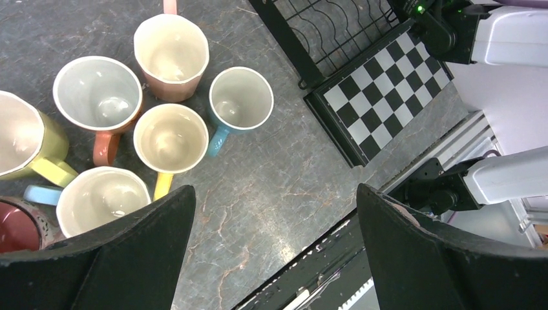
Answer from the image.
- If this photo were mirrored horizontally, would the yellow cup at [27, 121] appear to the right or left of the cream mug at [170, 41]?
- Right
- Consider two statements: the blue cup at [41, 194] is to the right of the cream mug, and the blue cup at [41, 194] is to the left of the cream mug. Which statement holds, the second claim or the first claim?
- The second claim
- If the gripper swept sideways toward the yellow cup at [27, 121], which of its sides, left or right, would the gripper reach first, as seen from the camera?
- Right
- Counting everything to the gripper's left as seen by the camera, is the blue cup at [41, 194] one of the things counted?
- Yes
